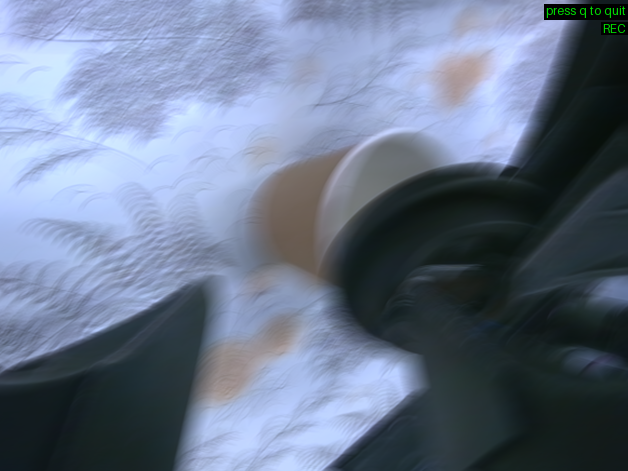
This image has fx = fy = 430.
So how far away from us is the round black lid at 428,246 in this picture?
approximately 13.4 cm
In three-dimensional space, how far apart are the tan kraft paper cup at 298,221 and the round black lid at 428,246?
approximately 7.2 cm
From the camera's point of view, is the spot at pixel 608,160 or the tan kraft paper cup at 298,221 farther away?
the tan kraft paper cup at 298,221
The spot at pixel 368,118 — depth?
approximately 30.3 cm
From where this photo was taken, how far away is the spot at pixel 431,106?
approximately 34.3 cm
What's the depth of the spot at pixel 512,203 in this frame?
approximately 14.5 cm
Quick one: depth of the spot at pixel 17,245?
approximately 18.4 cm
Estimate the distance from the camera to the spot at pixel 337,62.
approximately 28.2 cm
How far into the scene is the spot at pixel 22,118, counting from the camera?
approximately 18.2 cm
